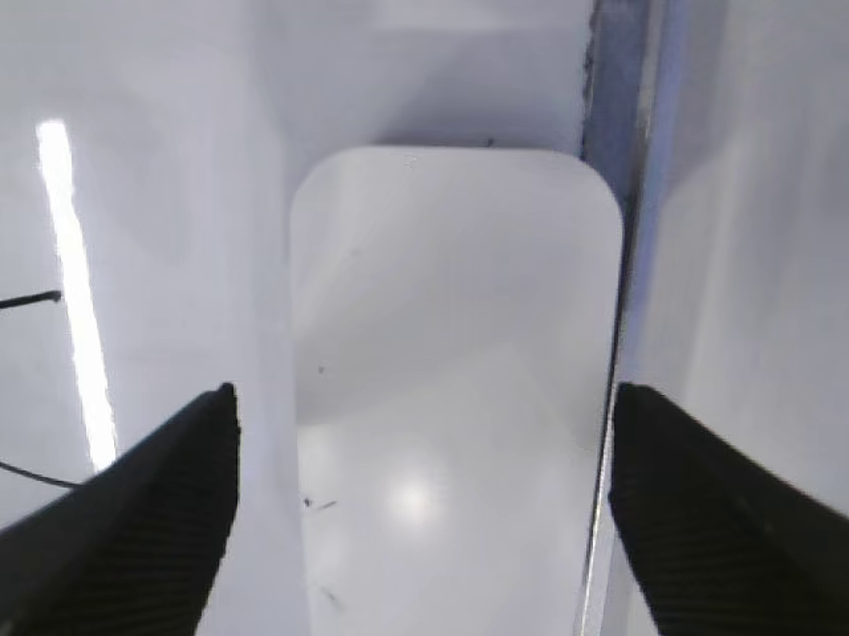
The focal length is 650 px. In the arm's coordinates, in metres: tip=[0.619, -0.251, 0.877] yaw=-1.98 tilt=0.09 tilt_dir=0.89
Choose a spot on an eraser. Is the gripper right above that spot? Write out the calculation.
Eraser: pixel (451, 290)
Going straight down, the gripper lands at: (423, 415)
Offset right in the image ~ 0.004 m
Offset up in the image ~ 0.025 m
Image right, in the arm's axes = (cos(yaw), sin(yaw)) = (cos(-1.98), sin(-1.98)) = (-0.398, -0.917)
Image up, in the arm's axes = (-sin(yaw), cos(yaw)) = (0.917, -0.398)
Move = offset right * image right + offset up * image up = 0.004 * (-0.398, -0.917) + 0.025 * (0.917, -0.398) = (0.021, -0.014) m
Goal = tip + move = (0.619, -0.251) + (0.021, -0.014) = (0.640, -0.265) m
Length of the move = sqrt(0.021**2 + (-0.014)**2) = 0.025 m
Lined up (within 0.02 m)? 0.025 >= 0.02, so no
